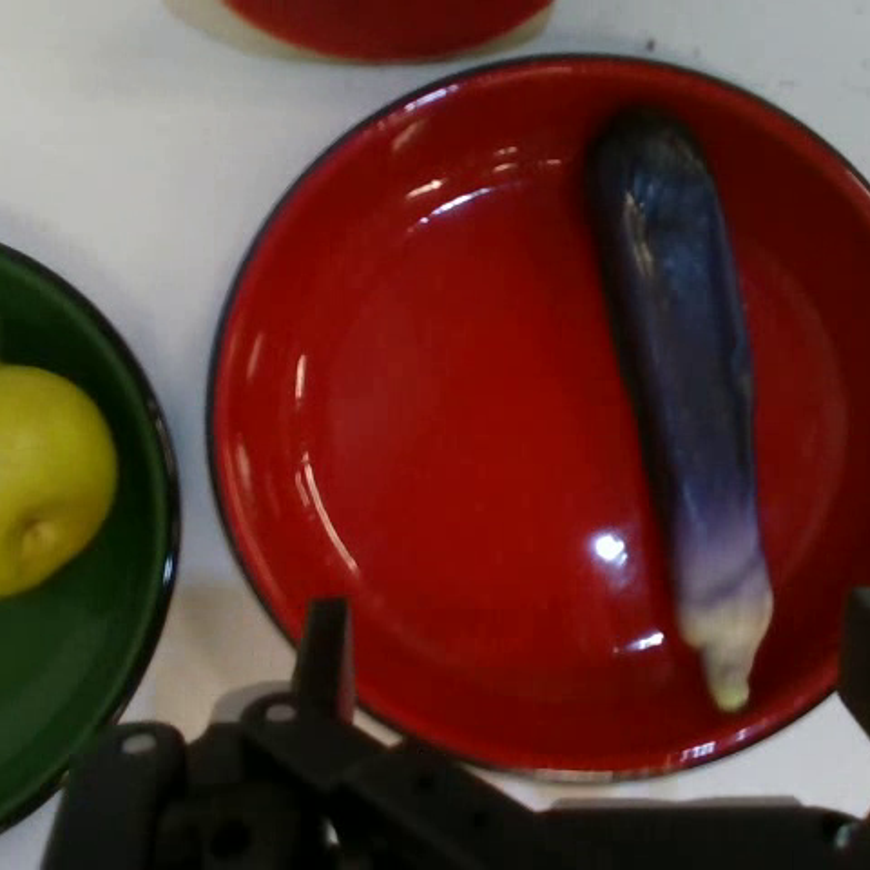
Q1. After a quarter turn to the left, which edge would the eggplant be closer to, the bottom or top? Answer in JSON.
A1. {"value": "top"}

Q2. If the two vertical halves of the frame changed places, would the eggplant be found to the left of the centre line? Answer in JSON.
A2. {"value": "yes"}

